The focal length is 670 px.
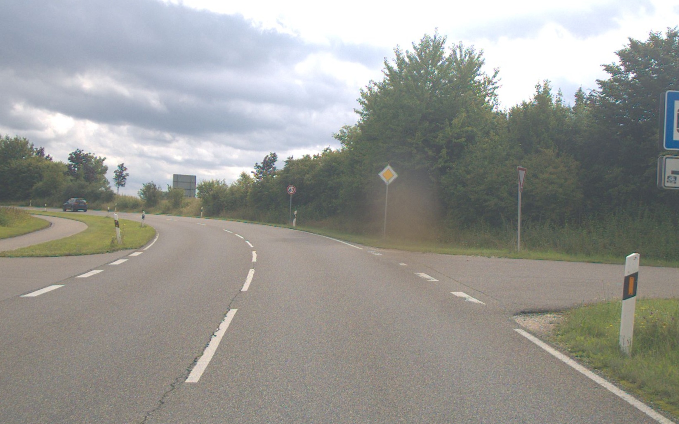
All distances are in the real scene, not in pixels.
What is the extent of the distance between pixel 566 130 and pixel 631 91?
118 inches

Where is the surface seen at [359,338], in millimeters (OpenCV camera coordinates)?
(223, 1355, 7508)

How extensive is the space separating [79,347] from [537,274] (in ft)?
35.4

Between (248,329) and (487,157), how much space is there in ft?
77.1

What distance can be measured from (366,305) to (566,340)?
3180mm

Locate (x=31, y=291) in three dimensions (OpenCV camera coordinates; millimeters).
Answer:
(-5389, 1329, 11589)

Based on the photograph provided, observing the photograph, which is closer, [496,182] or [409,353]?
[409,353]

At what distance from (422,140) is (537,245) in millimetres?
11489

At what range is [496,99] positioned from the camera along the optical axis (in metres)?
37.3

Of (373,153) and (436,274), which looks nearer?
(436,274)

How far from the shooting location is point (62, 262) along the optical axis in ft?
56.9

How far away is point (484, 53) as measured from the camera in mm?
34221

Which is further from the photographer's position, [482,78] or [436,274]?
[482,78]

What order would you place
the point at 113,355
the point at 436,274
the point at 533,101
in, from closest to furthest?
the point at 113,355 → the point at 436,274 → the point at 533,101

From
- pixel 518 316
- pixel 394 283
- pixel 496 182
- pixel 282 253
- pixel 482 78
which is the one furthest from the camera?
pixel 482 78

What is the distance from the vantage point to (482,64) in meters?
33.4

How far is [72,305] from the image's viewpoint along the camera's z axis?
9.89 m

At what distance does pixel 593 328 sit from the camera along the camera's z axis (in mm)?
8072

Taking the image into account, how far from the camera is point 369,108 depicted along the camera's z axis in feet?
112

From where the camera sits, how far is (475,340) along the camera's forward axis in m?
7.53

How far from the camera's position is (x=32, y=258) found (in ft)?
60.4

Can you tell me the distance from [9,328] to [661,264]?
16.9 m

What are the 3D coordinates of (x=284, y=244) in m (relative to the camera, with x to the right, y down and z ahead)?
(-2.00, 1.14, 24.19)
